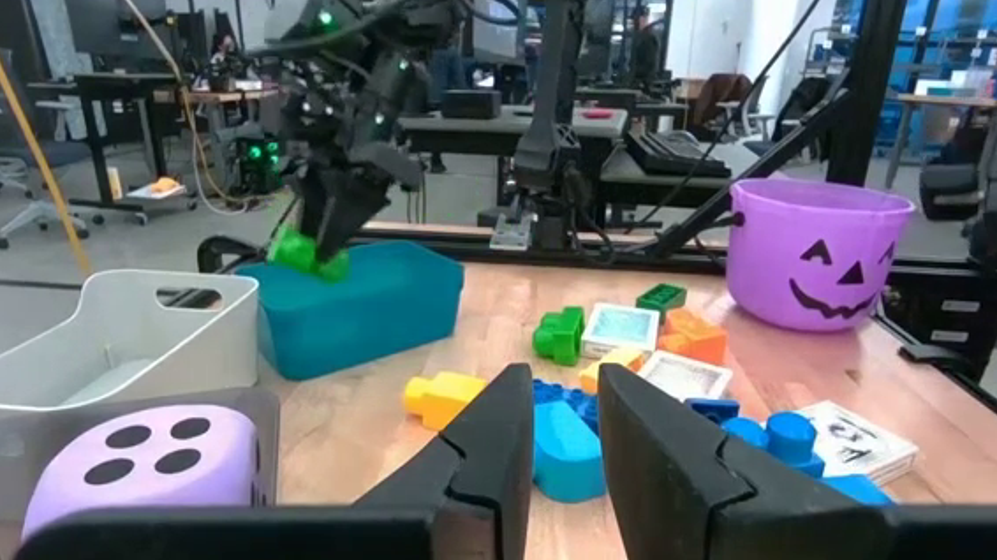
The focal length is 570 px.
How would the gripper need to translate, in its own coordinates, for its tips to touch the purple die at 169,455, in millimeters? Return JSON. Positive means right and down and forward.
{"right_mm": -157, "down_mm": 98, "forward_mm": 107}
